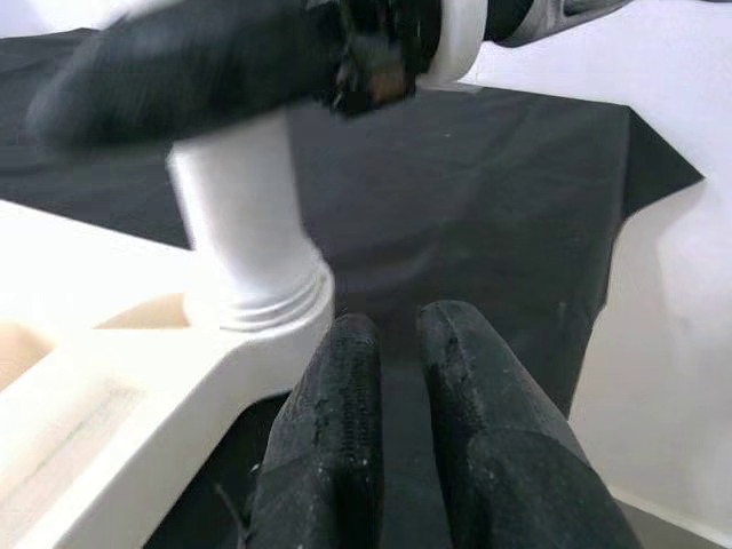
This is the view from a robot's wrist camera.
depth of the spot at x=167, y=251: 0.239 m.
the spot at x=462, y=415 z distance from camera: 0.065 m.
the spot at x=344, y=180 depth from viewpoint: 0.408 m.
the spot at x=591, y=324 depth estimate: 0.287 m.
more distant: the spot at x=504, y=427 or the spot at x=666, y=184: The spot at x=666, y=184.
